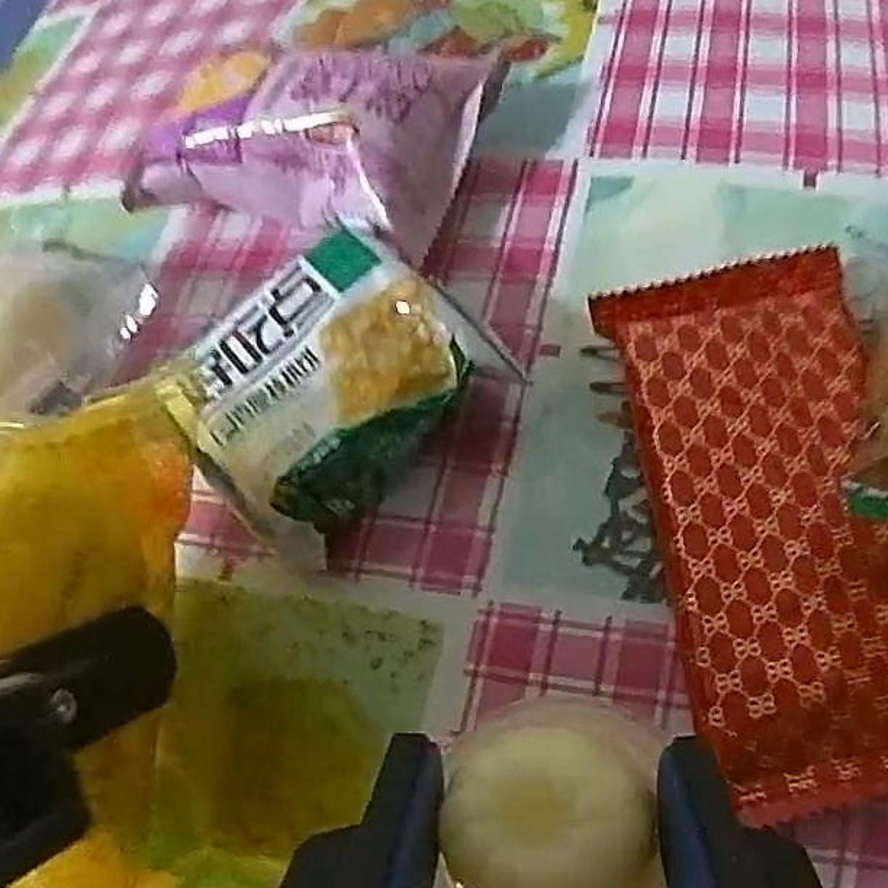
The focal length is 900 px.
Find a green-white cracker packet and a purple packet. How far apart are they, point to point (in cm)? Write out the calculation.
Green-white cracker packet: pixel (324, 382), depth ≈ 18.3 cm
Purple packet: pixel (357, 140), depth ≈ 20.2 cm
Gap in the image plane ≈ 6.4 cm
Depth gap = 20.2 - 18.3 = 1.9 cm
Straight-line distance = √(gap in the image plane² + depth gap²) = √(6.4² + 1.9²) = 6.7 cm
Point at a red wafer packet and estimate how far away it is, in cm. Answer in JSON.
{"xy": [832, 676], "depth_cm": 15.6}
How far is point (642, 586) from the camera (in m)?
0.18
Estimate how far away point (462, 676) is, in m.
0.18
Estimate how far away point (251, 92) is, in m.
0.21
